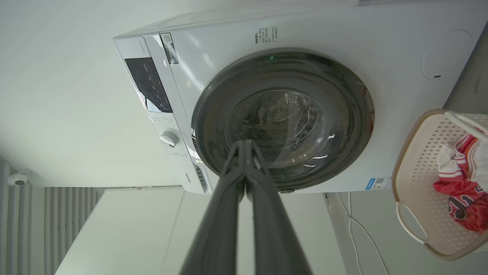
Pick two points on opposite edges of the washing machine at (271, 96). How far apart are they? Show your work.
Physical size: about 81.3 cm
Edges: (139, 98), (448, 95)
Size in pixels = sqrt((448 - 139)^2 + (98 - 95)^2) = 309 px
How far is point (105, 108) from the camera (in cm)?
118.2
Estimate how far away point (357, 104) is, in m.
0.440
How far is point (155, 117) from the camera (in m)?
0.551
